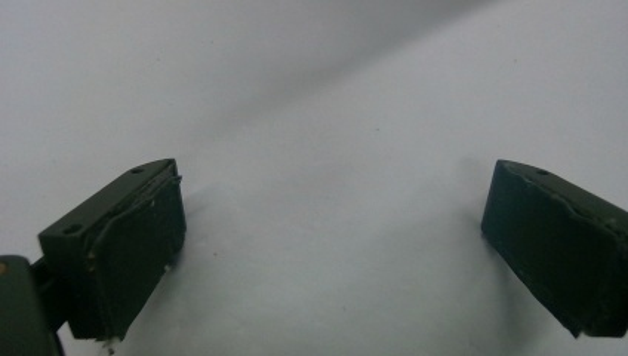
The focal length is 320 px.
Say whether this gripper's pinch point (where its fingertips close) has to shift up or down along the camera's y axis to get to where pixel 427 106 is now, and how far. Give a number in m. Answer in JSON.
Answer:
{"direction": "up", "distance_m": 0.028}

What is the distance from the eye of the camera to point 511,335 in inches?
3.46

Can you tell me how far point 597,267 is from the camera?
0.056 metres

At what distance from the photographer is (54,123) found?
0.114 metres

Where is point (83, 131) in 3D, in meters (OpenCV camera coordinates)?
(-0.082, -0.017, 0.113)

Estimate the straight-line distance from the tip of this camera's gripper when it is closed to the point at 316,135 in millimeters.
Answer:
19

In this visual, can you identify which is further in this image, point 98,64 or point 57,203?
point 98,64

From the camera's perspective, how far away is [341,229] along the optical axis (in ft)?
0.326

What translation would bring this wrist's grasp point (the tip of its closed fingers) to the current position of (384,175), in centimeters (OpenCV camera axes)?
(1.3, -0.3, -0.5)

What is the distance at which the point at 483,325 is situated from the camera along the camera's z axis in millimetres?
89

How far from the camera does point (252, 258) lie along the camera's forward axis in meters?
0.096

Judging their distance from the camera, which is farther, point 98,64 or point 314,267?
point 98,64

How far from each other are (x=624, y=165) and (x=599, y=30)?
0.208 ft

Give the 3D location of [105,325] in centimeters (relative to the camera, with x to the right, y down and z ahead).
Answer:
(-3.9, 2.8, 6.0)

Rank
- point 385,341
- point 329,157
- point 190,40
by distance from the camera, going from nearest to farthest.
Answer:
point 385,341 < point 329,157 < point 190,40

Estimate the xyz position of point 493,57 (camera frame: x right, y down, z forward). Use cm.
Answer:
(7.1, -4.8, 12.7)

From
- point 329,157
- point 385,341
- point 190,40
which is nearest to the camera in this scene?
point 385,341

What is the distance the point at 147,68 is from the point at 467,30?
13.0 centimetres

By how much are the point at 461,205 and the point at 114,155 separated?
0.383 ft

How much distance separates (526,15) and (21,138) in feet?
0.665

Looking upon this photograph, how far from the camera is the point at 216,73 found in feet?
0.404

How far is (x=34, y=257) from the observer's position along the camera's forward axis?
0.312 feet

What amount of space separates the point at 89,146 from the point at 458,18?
0.152 meters

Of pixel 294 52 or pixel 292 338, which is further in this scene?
pixel 294 52

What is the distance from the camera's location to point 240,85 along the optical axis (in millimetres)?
121

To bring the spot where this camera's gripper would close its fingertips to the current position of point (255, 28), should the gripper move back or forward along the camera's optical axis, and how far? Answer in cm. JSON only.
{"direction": "forward", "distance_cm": 2.1}
